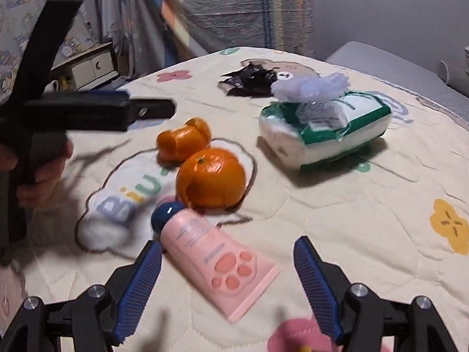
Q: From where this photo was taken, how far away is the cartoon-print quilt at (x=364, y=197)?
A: Maybe 20.6 centimetres.
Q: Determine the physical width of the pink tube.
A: Looks like 4.2 centimetres.
